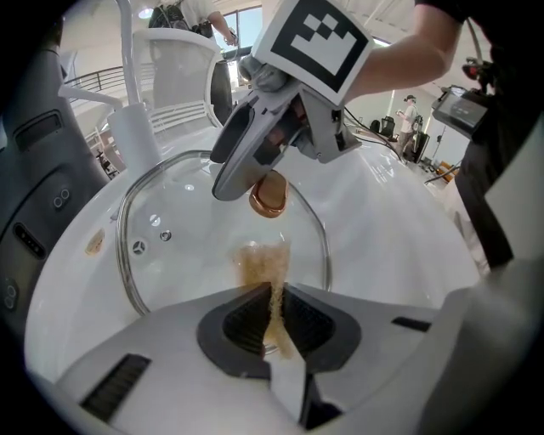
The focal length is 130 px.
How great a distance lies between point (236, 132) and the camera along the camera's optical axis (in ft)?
0.49

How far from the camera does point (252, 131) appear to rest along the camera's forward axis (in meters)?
0.09

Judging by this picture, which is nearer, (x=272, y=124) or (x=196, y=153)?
(x=272, y=124)

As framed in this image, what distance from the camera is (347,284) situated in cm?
15.5

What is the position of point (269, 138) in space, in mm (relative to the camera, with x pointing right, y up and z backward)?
(-3, 61, -89)

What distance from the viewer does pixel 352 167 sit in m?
0.22

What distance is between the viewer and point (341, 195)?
24.2cm

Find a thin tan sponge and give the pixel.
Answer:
(265, 273)

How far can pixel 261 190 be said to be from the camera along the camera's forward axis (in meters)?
0.12

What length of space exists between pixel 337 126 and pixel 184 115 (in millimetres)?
694

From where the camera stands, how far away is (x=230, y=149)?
0.17 m

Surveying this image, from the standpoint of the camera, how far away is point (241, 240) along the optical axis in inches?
10.58

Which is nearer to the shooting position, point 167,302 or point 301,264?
point 167,302

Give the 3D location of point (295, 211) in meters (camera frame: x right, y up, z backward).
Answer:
(0.052, 0.013, -0.305)

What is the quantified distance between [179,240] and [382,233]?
0.992 feet

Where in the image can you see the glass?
(187, 247)

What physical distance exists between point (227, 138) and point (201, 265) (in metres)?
0.21

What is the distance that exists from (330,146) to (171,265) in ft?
0.87

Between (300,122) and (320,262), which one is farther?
(320,262)
